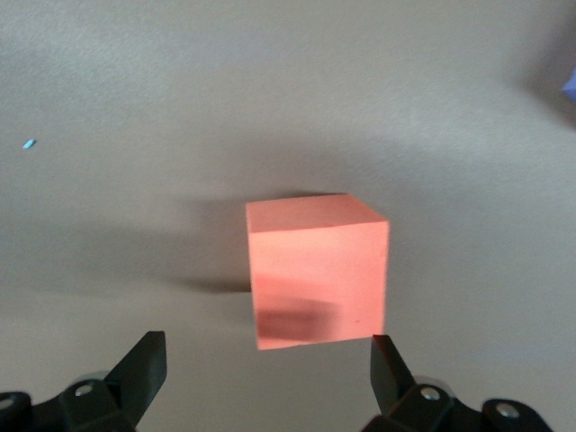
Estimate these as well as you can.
Q: vertical offset, wrist-cam image, gripper line to the orange block near (318, 271)
A: Up: 3.9 cm
Q: From the camera, how far is the orange block near (318, 271)?
A: 15.9 cm
Q: Does the orange block near (318, 271) lie left or right of the jaws?
A: Right
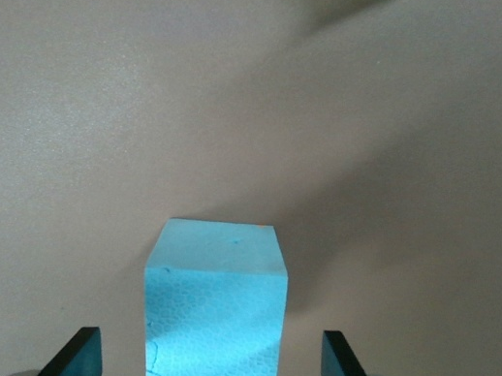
Q: vertical offset, wrist-cam image, gripper line to the light blue block near (216, 304)
A: Up: 2.3 cm
Q: From the camera, how far is the light blue block near (216, 304)?
A: 15.5 cm
